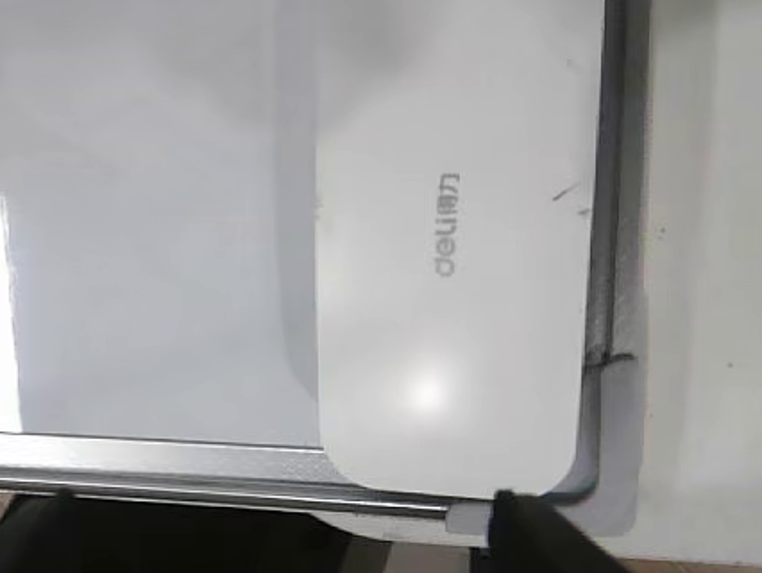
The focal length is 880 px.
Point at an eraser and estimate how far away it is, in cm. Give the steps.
Position in the image: (460, 296)
Edges: (315, 233), (588, 236)
Span in the image = sqrt((588 - 315)^2 + (236 - 233)^2) = 273 px
Real span ≈ 6.0 cm
Distance from the camera = focal length * real span / span in the image = 880 * 6.0 / 273 = 19.3 cm
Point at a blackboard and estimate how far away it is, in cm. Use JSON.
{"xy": [67, 206], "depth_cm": 25.4}
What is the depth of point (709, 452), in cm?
23.4
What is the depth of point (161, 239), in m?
0.248
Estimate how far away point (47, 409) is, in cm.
26.9
